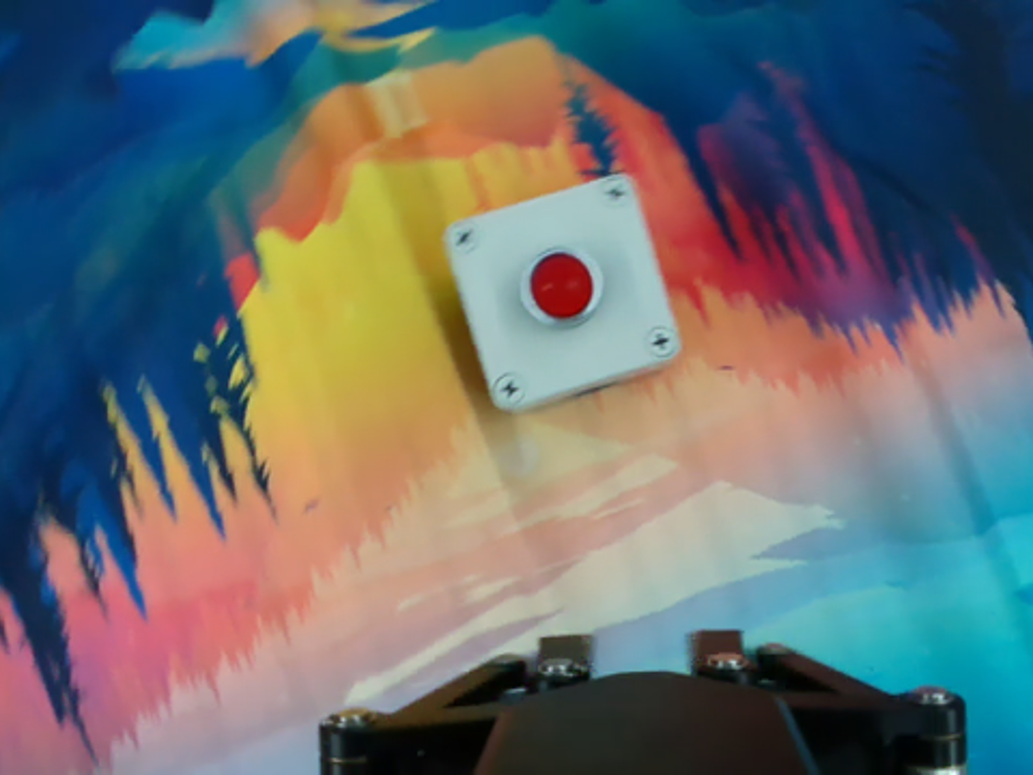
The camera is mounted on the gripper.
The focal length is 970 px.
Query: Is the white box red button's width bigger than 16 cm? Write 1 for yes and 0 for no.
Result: 0
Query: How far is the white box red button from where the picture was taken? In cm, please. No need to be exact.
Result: 36
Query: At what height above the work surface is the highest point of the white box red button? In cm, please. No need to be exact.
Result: 9
